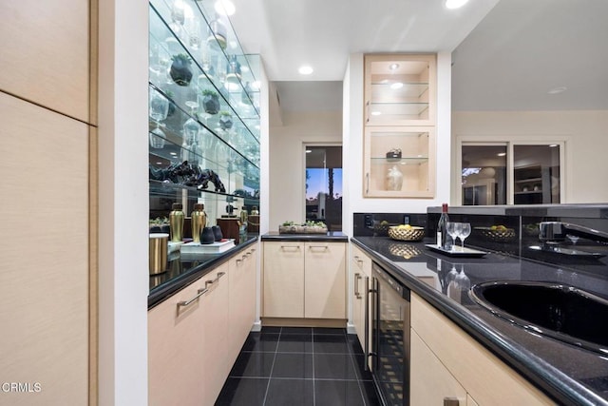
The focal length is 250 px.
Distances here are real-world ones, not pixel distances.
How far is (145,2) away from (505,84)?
3.96 m

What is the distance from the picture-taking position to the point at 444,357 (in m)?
0.74

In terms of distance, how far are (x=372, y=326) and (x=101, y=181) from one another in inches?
61.5

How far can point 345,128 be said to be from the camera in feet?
8.55

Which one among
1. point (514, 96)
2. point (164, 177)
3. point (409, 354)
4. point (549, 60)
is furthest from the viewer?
point (514, 96)

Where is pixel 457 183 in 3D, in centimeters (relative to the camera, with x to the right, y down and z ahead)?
(244, -30, 400)

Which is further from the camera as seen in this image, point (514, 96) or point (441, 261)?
point (514, 96)

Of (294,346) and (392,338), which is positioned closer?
(392,338)

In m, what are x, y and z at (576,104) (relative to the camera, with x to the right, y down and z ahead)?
(4.06, -1.47, 3.74)

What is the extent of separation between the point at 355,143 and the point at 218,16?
145 cm

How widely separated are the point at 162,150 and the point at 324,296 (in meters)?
1.85

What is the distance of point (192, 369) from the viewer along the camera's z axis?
1059 mm

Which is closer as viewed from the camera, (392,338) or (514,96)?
(392,338)

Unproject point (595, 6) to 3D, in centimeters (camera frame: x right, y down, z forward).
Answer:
(214, -144, 184)

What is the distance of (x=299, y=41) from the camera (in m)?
2.13

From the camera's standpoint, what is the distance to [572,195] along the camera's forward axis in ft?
12.9

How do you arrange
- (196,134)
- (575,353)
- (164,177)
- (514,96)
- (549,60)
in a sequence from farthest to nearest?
1. (514,96)
2. (549,60)
3. (196,134)
4. (164,177)
5. (575,353)

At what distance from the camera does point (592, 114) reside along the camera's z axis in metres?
3.93

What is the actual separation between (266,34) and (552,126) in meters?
4.71

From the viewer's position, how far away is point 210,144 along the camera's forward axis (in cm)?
175

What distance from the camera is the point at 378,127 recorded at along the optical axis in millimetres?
2369

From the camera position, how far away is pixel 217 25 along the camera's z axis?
1.71 metres

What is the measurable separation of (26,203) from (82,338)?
337 millimetres
